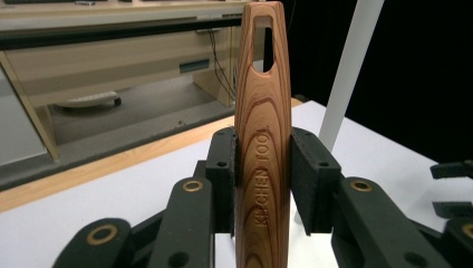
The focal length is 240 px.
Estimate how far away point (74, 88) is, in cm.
126.3
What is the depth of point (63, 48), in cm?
115.4
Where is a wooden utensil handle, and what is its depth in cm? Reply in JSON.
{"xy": [263, 87], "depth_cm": 9.2}
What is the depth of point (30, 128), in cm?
119.1
